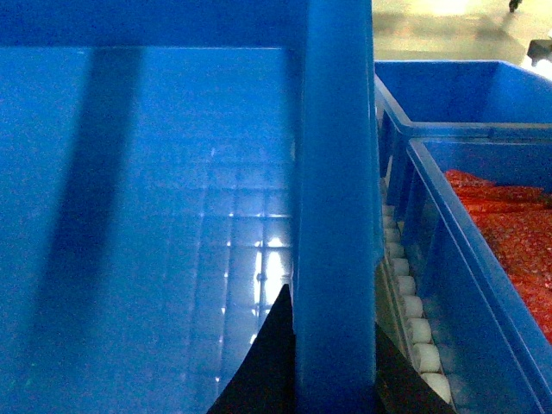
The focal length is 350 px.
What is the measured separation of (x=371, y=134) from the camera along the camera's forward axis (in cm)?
8.1

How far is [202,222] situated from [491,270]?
0.224 meters

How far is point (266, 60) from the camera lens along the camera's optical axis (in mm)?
283

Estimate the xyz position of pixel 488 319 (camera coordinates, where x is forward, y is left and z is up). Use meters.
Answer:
(0.260, -0.155, -0.079)

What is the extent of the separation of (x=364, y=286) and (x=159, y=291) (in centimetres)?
19.0

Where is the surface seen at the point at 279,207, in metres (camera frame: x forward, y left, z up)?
(0.249, 0.002, 0.005)

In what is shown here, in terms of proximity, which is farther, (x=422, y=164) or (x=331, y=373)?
(x=422, y=164)

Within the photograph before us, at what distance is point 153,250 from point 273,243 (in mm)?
84

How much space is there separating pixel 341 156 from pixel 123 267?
0.206 m

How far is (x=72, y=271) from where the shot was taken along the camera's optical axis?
237 mm

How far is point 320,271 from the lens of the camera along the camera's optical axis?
0.234ft

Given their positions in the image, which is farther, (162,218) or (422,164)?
(422,164)

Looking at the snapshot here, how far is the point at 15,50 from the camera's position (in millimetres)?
292

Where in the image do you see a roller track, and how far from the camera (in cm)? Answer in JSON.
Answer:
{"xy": [413, 320], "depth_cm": 41.4}

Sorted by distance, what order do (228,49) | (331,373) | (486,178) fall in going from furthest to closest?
(486,178), (228,49), (331,373)

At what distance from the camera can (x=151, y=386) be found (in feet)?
0.679

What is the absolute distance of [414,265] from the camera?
1.515ft

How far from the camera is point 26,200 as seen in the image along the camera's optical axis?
25.5 cm
